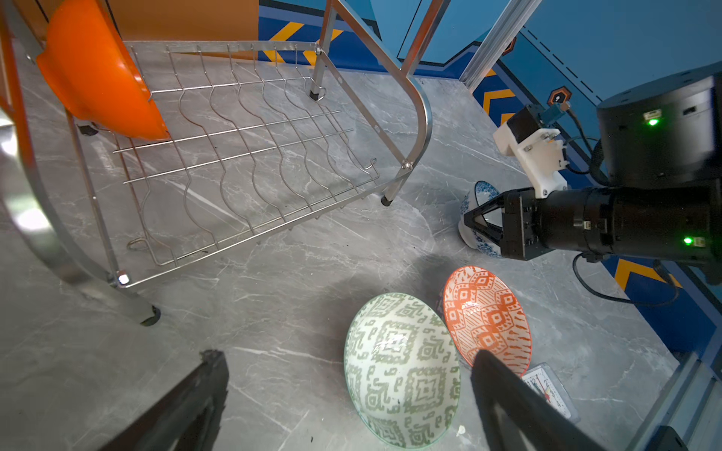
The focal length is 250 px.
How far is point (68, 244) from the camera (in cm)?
13.4
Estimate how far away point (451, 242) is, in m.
0.399
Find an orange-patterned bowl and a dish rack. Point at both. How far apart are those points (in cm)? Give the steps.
Orange-patterned bowl: at (91, 74), depth: about 19.1 cm
Dish rack: at (254, 127), depth: about 38.1 cm
Difference in the image plane: about 5.7 cm
Depth difference = 38.1 - 19.1 = 19.0 cm
Total distance = sqrt(difference in the image plane^2 + depth difference^2) = sqrt(5.7^2 + 19.0^2) = 19.8 cm
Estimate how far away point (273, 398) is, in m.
0.234
